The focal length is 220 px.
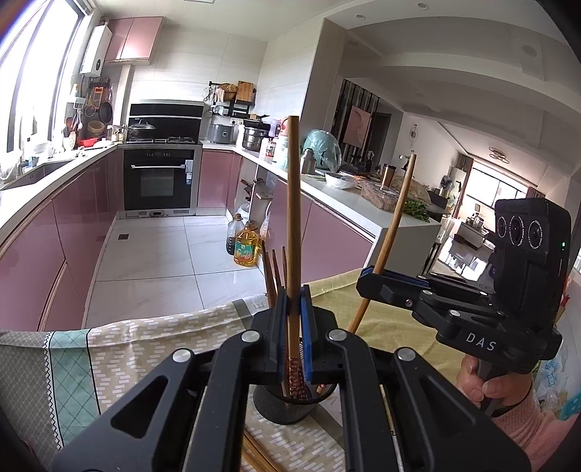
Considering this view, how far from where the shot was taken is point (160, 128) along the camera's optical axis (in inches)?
75.08

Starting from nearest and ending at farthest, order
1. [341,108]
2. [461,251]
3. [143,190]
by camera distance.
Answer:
1. [143,190]
2. [341,108]
3. [461,251]

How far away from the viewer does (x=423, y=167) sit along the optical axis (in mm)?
4609

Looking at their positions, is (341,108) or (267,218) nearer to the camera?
(267,218)

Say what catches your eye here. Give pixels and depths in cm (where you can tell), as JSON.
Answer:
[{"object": "single chopstick", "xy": [394, 218]}, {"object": "yellow cloth", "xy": [338, 291], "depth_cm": 49.0}]

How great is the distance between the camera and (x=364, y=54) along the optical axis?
1944 millimetres

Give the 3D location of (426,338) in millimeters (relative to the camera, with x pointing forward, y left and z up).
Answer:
(385, -292, -224)

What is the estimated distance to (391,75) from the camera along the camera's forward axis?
214.3 centimetres

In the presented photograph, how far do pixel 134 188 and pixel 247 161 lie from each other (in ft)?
3.903

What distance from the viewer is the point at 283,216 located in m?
1.358

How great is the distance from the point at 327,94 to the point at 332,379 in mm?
2039

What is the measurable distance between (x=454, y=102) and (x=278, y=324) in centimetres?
397.6

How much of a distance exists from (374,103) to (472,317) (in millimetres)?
4421

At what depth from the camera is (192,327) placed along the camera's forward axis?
1.012ft

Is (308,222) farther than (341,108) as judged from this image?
No

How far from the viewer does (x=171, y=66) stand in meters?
1.730

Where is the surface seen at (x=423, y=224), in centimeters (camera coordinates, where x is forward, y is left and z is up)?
(92.0, -61.4, 5.1)

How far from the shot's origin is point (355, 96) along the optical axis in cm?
316.1
